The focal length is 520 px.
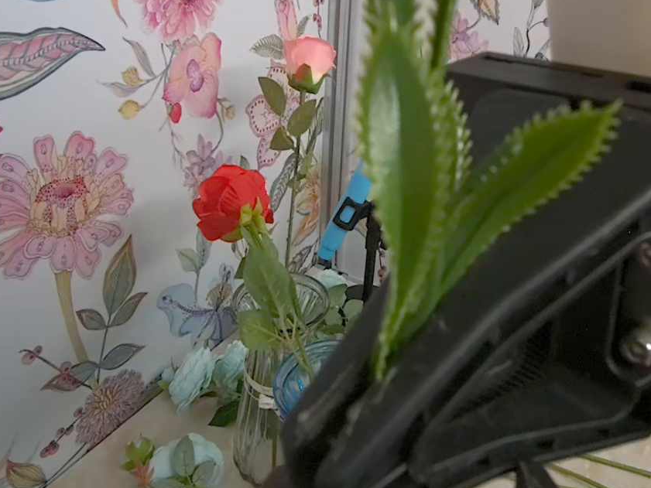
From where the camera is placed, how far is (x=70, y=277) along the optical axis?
58.5 cm

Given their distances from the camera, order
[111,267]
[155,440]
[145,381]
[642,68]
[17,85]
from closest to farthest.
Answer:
[642,68] → [17,85] → [111,267] → [155,440] → [145,381]

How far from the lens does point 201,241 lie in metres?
0.741

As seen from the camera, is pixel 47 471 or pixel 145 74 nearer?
pixel 145 74

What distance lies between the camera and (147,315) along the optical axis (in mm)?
692

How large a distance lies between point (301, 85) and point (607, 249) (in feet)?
1.792

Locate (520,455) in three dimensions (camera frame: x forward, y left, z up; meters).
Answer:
(0.090, -0.035, -0.035)

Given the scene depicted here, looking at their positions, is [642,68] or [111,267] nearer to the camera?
[642,68]

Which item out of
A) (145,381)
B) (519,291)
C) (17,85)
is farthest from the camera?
(145,381)

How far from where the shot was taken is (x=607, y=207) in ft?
0.249

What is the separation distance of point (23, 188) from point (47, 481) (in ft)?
1.029

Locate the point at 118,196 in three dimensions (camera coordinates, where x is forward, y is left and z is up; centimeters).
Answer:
(60.4, 21.6, 5.1)

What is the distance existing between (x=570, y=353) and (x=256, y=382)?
48.5 centimetres

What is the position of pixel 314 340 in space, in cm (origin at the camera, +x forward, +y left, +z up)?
(49.3, 0.5, -8.1)

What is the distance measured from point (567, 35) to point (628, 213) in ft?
0.160

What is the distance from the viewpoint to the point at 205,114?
2.221 ft

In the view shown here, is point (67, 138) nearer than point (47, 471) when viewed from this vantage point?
Yes

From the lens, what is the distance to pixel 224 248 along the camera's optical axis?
2.580 ft

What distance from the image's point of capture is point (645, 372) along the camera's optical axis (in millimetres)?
96

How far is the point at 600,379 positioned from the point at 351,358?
0.188 feet

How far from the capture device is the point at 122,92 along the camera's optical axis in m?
0.567

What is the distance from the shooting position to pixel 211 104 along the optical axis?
2.225 ft
